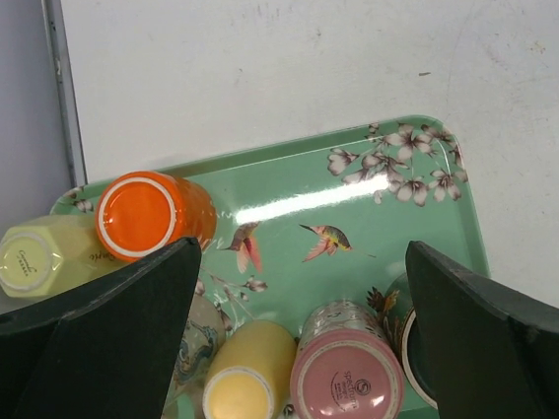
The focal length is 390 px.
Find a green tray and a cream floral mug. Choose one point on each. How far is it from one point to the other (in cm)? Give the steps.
Green tray: at (283, 186), depth ≈ 41.4 cm
Cream floral mug: at (204, 332), depth ≈ 36.0 cm
Difference in the image plane ≈ 15.5 cm
Depth difference = 41.4 - 36.0 = 5.4 cm
Distance = √(difference in the image plane² + depth difference²) = √(15.5² + 5.4²) = 16.4 cm
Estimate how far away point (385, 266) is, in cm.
40.2
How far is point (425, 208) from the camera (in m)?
0.41
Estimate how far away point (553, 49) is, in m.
0.41
